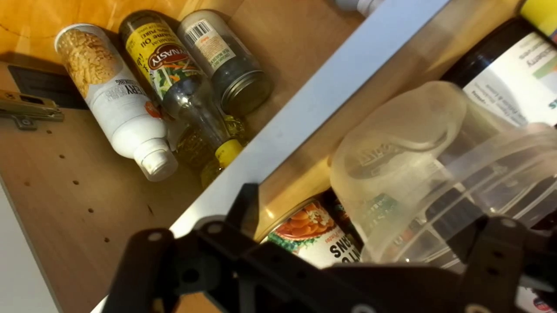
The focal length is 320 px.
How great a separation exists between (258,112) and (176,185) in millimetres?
164

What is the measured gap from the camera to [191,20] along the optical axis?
1.397ft

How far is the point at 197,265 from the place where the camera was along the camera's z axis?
112mm

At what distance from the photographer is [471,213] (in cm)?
12.6

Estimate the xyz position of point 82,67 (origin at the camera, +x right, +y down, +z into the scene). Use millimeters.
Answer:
(-206, -93, 331)

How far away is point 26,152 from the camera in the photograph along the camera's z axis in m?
0.281

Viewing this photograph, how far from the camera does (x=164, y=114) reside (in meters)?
0.373

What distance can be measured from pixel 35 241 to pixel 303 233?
20.2 centimetres

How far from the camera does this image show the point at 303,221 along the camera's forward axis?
27.6 centimetres

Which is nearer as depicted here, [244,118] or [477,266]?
[477,266]

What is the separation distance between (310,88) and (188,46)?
334mm

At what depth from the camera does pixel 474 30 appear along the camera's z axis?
0.179 m

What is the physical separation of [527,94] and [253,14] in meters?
0.360

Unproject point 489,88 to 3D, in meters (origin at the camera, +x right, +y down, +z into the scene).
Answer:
(0.133, -0.044, 0.204)

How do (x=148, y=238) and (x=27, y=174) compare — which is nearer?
(x=148, y=238)

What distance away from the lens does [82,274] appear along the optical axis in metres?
0.241

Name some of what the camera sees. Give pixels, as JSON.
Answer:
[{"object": "lunchbox", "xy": [392, 143]}]

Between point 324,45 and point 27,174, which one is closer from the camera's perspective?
point 27,174
